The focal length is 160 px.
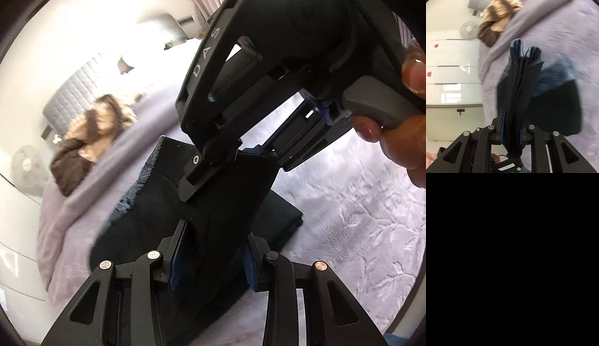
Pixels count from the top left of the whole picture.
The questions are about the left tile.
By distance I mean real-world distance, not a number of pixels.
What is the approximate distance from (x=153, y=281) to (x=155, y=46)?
1663 millimetres

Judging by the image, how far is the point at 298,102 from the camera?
30.1 cm

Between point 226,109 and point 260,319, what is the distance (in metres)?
0.220

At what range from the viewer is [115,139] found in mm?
435

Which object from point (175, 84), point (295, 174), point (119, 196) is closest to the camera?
point (295, 174)

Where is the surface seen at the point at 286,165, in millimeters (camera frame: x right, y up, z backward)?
(57, 13, -121)

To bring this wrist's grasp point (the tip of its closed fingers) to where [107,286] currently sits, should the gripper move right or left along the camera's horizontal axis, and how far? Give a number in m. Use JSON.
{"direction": "left", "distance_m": 0.047}

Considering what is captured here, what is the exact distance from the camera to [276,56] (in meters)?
0.042

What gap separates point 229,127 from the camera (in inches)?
2.69

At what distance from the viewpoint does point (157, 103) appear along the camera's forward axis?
48.1 cm

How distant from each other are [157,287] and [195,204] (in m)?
0.062

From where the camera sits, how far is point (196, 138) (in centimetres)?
7.4

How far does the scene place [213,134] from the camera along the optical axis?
74 millimetres

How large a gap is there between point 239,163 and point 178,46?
1.486 meters

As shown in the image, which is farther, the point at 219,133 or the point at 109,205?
the point at 109,205

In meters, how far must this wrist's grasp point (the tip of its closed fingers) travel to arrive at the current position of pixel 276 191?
0.137

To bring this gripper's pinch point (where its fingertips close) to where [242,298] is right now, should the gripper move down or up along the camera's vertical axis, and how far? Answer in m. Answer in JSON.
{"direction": "down", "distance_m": 0.112}

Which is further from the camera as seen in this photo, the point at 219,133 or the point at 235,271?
the point at 235,271

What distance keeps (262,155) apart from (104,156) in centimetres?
47.8

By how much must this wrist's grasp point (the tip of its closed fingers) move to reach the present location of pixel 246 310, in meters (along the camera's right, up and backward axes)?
(0.041, -0.125, -0.025)

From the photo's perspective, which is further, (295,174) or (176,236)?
(295,174)

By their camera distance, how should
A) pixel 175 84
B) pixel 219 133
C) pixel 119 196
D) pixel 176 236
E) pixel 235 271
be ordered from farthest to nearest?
pixel 175 84, pixel 119 196, pixel 235 271, pixel 176 236, pixel 219 133

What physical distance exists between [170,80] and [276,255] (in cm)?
69.4

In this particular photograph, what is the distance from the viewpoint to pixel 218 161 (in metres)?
0.090

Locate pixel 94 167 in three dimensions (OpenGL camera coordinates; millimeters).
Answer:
(-364, 42, -401)

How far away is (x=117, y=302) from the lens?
52mm

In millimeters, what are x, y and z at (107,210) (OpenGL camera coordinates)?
(-257, -70, -334)
